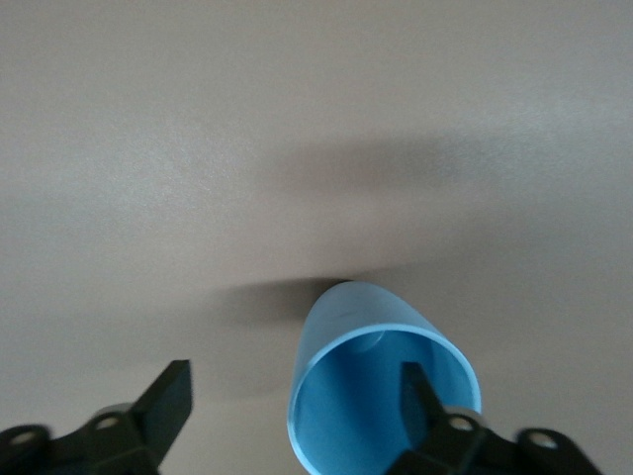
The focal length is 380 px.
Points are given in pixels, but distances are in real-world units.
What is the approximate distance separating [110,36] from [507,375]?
1.067 feet

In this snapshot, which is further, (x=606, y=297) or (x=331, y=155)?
(x=606, y=297)

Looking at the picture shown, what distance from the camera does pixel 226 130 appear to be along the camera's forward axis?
0.729 ft

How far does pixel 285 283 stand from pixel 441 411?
141mm

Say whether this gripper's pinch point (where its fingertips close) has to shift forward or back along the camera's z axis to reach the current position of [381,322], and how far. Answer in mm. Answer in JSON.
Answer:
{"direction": "back", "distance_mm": 20}

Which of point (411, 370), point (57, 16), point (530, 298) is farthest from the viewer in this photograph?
point (530, 298)

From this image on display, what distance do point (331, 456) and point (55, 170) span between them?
0.214 metres

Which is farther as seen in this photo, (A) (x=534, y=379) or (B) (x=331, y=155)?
(A) (x=534, y=379)

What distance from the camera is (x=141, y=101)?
0.710 ft

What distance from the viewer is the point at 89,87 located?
21.3 cm

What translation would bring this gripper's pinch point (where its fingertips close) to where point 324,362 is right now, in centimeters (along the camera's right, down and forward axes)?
(1.4, 1.1, 6.8)

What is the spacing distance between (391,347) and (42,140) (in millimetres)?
238

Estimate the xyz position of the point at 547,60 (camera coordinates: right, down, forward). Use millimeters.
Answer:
(136, -108, 227)

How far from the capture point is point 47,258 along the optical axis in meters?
0.229

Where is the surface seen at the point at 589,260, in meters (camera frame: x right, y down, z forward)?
(0.179, 0.013, 0.252)

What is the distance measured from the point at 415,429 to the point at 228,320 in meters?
0.148

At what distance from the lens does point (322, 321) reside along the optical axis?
0.584 ft

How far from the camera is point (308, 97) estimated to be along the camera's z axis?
22.2 cm

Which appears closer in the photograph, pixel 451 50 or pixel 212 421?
pixel 451 50

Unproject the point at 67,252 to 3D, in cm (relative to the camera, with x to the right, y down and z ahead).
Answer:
(-15.2, 0.7, 22.9)

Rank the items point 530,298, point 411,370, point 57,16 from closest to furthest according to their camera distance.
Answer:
point 411,370
point 57,16
point 530,298

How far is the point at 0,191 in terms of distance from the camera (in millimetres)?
220

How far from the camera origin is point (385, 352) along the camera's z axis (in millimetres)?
237

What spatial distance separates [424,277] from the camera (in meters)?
0.247

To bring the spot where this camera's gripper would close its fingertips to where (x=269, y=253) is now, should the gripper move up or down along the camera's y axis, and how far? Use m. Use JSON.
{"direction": "up", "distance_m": 0.055}

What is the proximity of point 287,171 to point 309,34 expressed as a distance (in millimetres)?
78

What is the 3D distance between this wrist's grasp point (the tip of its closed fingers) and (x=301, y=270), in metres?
0.088
